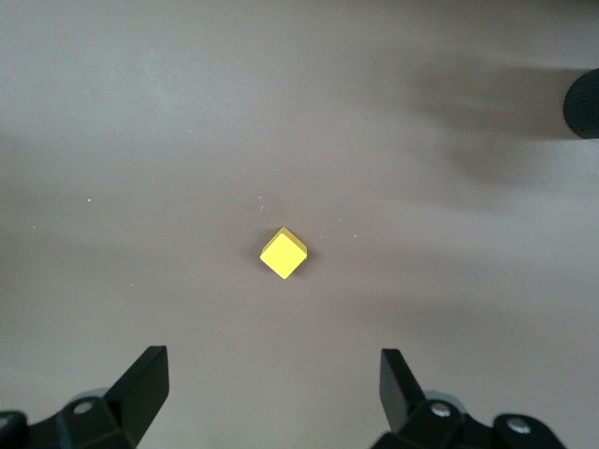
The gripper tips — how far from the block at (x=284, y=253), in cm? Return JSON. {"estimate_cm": 34.7}
